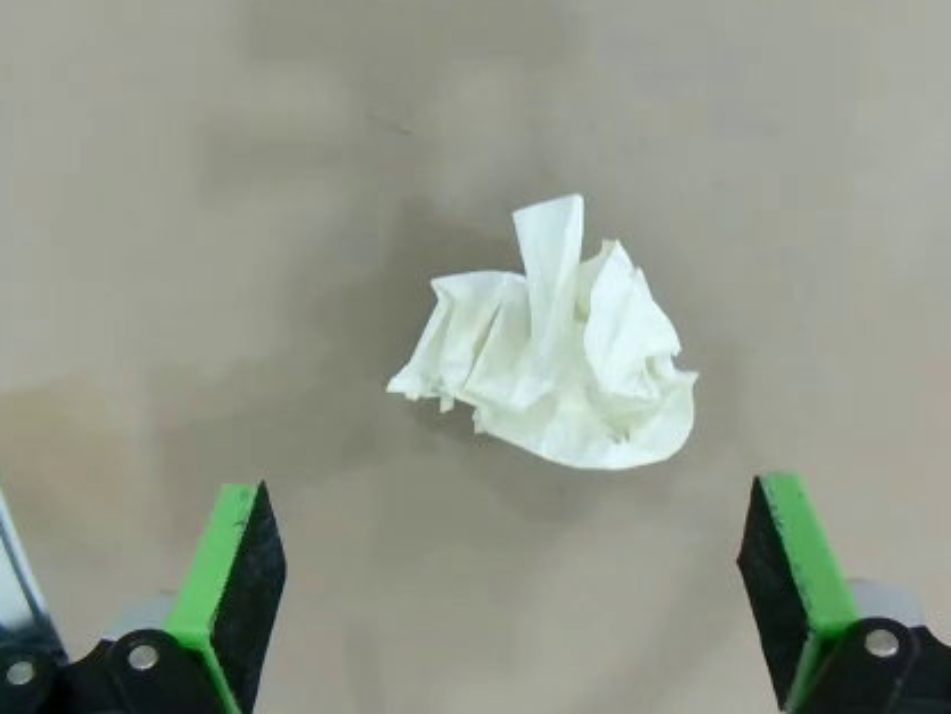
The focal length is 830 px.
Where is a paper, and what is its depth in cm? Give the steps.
Position in the image: (557, 354)
Edges: (442, 276), (691, 384)
Span in the image = √((691 − 442)² + (384 − 276)²) = 271 px
Physical span ≈ 6.5 cm
Distance = focal length × physical span ÷ span in the image = 830 × 6.5 ÷ 271 = 19.9 cm
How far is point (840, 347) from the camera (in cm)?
22.3
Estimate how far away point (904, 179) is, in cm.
21.9
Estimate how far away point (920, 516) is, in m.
0.24
